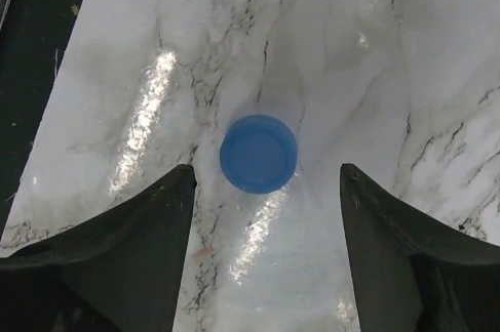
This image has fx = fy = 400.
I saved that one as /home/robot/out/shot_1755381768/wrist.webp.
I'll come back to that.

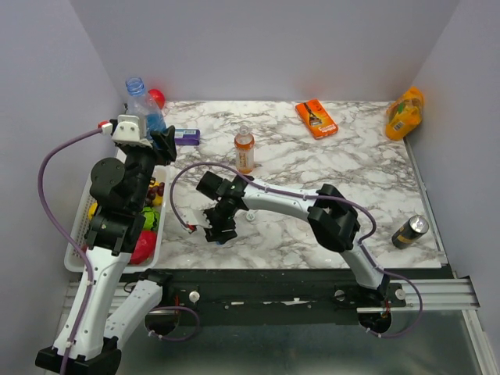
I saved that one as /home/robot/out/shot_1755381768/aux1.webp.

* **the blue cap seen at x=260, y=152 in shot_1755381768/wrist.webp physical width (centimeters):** 3.2
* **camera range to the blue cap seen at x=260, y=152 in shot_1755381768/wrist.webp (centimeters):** 16.5
